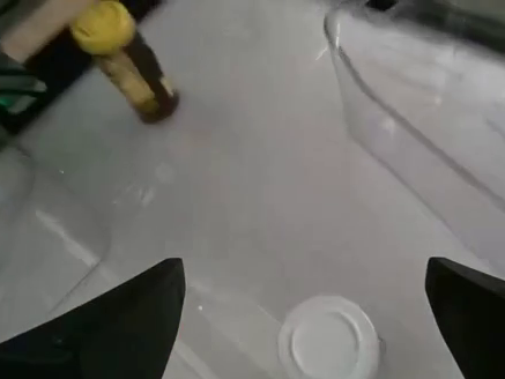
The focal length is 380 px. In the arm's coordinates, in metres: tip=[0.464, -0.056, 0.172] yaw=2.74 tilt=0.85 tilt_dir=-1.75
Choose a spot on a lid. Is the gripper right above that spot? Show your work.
Lid: at (327, 342)
Where the gripper would land: (332, 315)
Gap right in the picture: about -0.003 m
Gap up in the picture: about -0.011 m
Picture right, in the arm's axes = (cos(yaw), sin(yaw)) = (cos(2.74), sin(2.74)) = (-0.920, 0.391)
Picture up, in the arm's axes = (-sin(yaw), cos(yaw)) = (-0.391, -0.920)
Move = gap right * picture right + gap up * picture up = -0.003 * (-0.920, 0.391) + (-0.011) * (-0.391, -0.920) = (0.007, 0.009) m
Goal = tip + move = (0.464, -0.056) + (0.007, 0.009) = (0.471, -0.047) m
Distance to move = sqrt(0.007^2 + 0.009^2) = 0.011 m
Lined up (within 0.02 m)? 0.011 < 0.02, so yes
